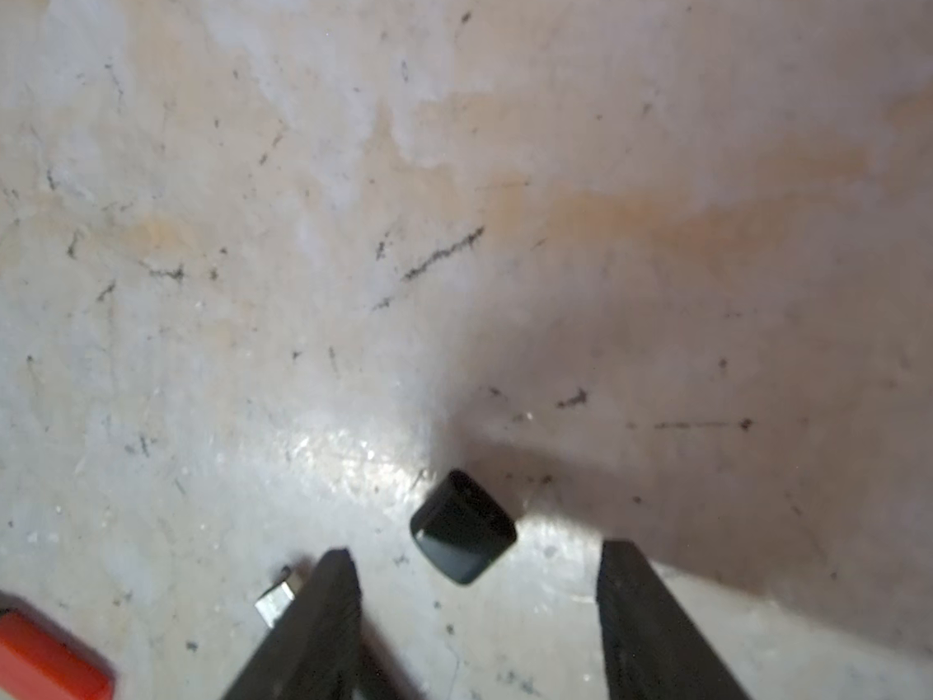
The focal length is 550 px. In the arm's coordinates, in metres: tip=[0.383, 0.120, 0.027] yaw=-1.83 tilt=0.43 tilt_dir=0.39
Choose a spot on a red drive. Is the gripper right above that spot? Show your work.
Red drive: pixel (63, 688)
Going straight down, the gripper lands at: (491, 555)
Offset right in the picture ~ -0.120 m
Offset up in the picture ~ -0.060 m
Picture right, in the arm's axes = (cos(yaw), sin(yaw)) = (cos(-1.83), sin(-1.83)) = (-0.256, -0.967)
Picture up, in the arm's axes = (-sin(yaw), cos(yaw)) = (0.967, -0.256)
Move = offset right * picture right + offset up * picture up = -0.120 * (-0.256, -0.967) + (-0.060) * (0.967, -0.256) = (-0.027, 0.131) m
Target = tip + move = (0.383, 0.120) + (-0.027, 0.131) = (0.356, 0.251) m
Length of the move = sqrt((-0.027)**2 + 0.131**2) = 0.134 m
Lined up (within 0.02 m)? 0.134 >= 0.02, so no
